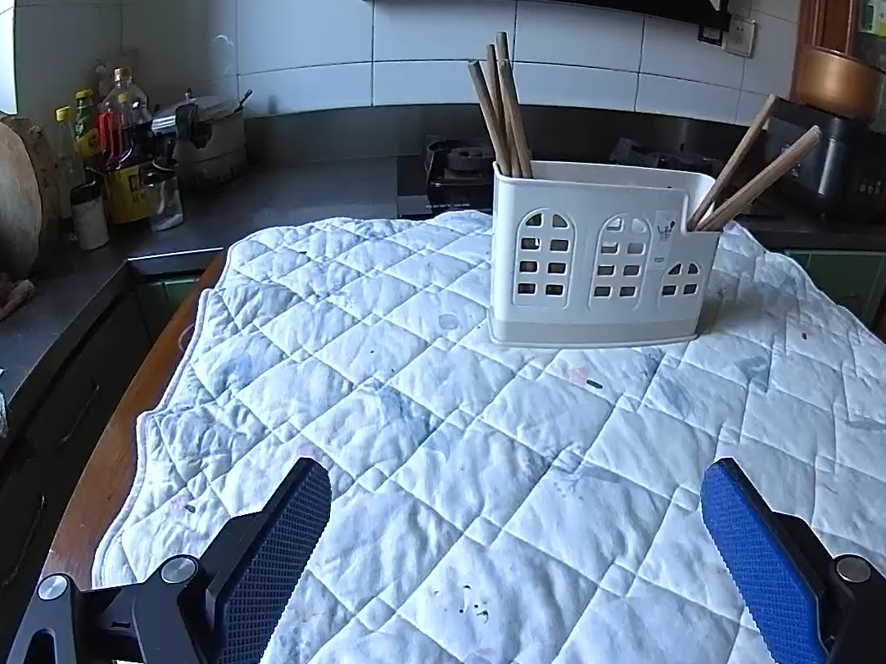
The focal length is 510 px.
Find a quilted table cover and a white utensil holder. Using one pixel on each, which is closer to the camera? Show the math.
Quilted table cover: pixel (517, 651), depth ≈ 20.2 cm
White utensil holder: pixel (598, 259), depth ≈ 38.8 cm
Compare the depths: 20.2 < 38.8
Answer: quilted table cover
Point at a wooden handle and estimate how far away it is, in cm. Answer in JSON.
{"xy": [807, 142], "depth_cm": 32.5}
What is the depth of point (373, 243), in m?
0.593
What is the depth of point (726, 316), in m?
0.492
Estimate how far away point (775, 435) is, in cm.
33.9
